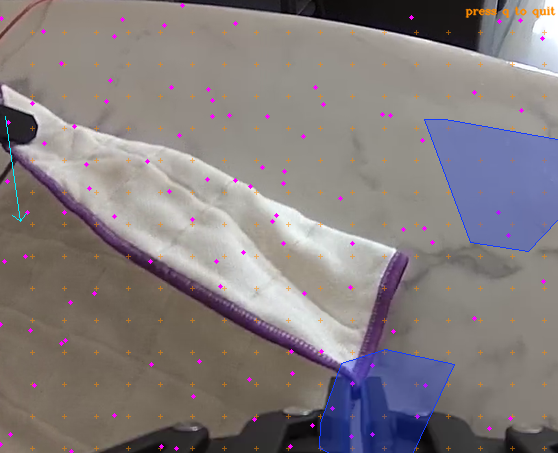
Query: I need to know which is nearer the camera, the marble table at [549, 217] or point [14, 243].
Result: marble table at [549, 217]
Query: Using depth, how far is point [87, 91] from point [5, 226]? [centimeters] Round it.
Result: 13
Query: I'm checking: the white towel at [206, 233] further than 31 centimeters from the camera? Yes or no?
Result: no
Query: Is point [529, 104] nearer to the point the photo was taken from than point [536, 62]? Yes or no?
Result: yes
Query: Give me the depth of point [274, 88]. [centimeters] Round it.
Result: 33
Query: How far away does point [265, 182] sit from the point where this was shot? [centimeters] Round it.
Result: 29
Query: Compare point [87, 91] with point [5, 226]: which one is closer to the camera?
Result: point [5, 226]
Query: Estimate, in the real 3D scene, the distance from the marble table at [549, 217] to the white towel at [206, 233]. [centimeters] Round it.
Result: 17
